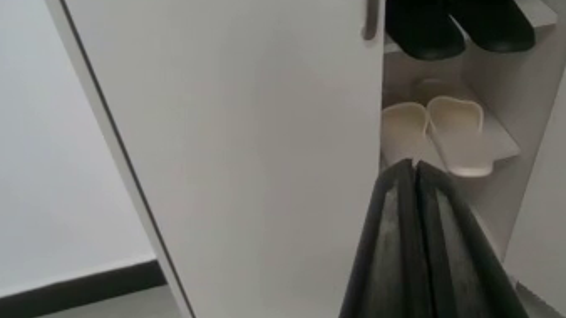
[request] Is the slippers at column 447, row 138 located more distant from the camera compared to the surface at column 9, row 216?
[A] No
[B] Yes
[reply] [A]
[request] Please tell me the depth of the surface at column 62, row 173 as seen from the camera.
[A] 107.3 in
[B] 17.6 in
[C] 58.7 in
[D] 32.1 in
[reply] [D]
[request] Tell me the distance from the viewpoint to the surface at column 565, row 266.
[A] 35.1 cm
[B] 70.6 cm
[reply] [B]
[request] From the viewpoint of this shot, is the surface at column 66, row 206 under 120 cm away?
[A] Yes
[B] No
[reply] [A]
